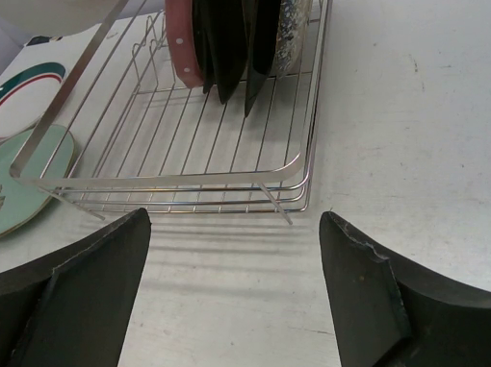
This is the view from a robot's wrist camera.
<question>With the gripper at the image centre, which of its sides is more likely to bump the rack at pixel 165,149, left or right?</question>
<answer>left</answer>
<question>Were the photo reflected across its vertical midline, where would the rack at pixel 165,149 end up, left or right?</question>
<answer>right</answer>
